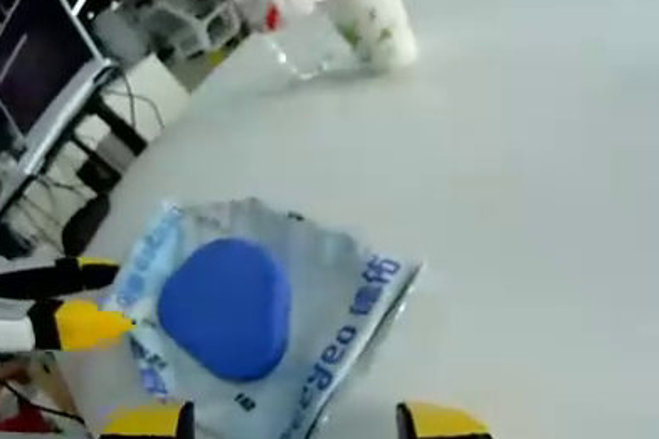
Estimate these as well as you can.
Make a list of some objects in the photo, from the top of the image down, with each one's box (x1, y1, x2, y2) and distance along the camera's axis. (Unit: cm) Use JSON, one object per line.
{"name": "white chair", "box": [91, 8, 150, 67], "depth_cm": 381.3}
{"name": "blue round object", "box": [158, 237, 291, 382], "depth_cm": 18.3}

